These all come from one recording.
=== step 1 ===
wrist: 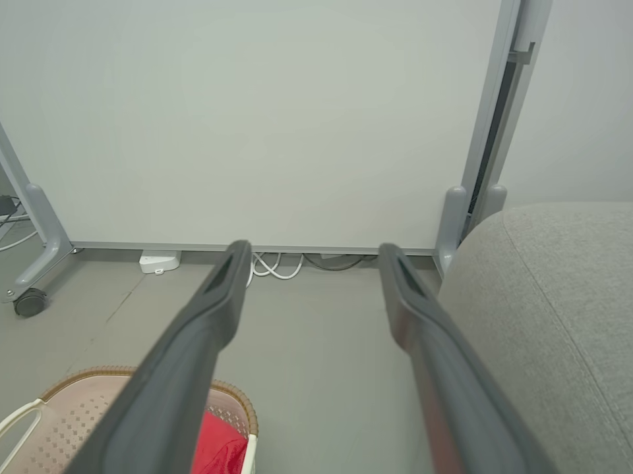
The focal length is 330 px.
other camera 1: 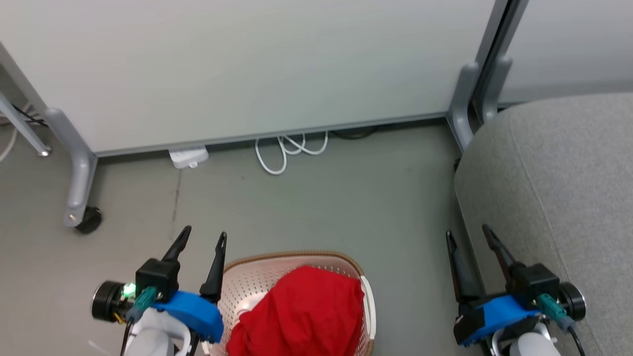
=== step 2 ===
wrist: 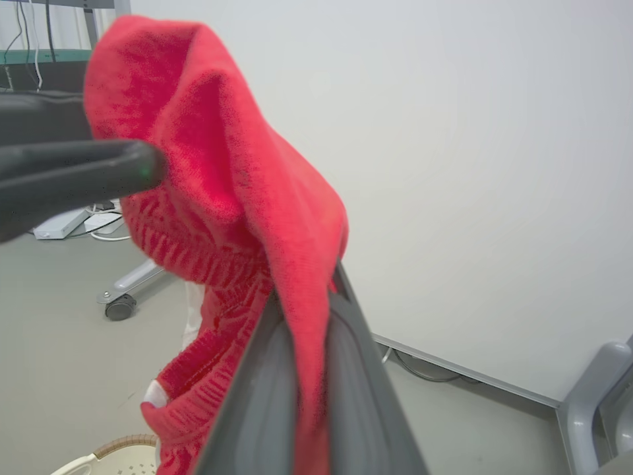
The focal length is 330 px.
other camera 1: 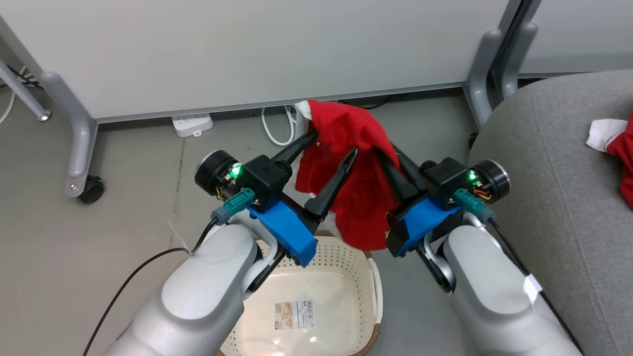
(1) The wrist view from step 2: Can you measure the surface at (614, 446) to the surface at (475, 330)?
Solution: approx. 294 millimetres
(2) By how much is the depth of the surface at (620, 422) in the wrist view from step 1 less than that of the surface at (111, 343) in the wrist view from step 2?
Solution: 507 millimetres
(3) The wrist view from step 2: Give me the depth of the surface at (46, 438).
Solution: approx. 511 millimetres
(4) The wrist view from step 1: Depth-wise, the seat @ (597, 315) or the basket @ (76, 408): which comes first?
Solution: the seat
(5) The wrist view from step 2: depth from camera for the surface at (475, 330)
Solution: approx. 583 millimetres
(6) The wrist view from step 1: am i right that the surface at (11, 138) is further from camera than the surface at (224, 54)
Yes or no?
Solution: yes
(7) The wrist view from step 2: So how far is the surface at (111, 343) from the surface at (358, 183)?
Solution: approx. 629 millimetres
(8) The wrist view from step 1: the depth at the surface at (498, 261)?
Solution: approx. 343 millimetres
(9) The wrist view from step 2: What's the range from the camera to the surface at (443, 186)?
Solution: approx. 498 millimetres
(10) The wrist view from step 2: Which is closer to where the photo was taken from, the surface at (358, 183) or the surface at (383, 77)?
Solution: the surface at (383, 77)
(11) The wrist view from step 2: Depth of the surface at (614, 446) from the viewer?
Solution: approx. 515 millimetres
